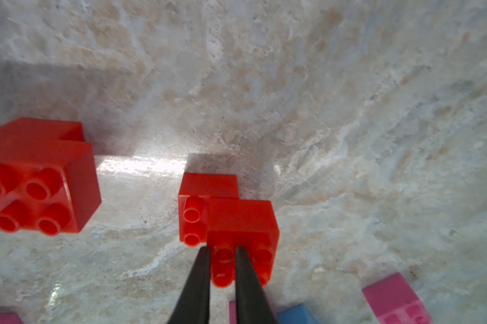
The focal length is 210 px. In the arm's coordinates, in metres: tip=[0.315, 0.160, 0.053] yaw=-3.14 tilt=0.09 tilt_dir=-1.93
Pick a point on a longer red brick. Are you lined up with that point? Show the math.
Longer red brick: at (14, 189)
Spot straight below the gripper: (228, 257)
Offset right in the image ≈ -0.082 m
Offset up in the image ≈ 0.034 m
Image right, in the arm's axes = (cos(yaw), sin(yaw)) = (cos(-3.14), sin(-3.14)) = (-1.000, -0.002)
Image up, in the arm's axes = (-sin(yaw), cos(yaw)) = (0.002, -1.000)
Move = offset right × image right + offset up × image up = -0.082 × (-1.000, -0.002) + 0.034 × (0.002, -1.000) = (0.082, -0.034) m
Target = tip + move = (0.315, 0.160) + (0.082, -0.034) = (0.397, 0.126) m
Length of the move = √(0.082² + (-0.034)²) = 0.089 m
Lined up (within 0.02 m)? 0.089 ≥ 0.02, so no
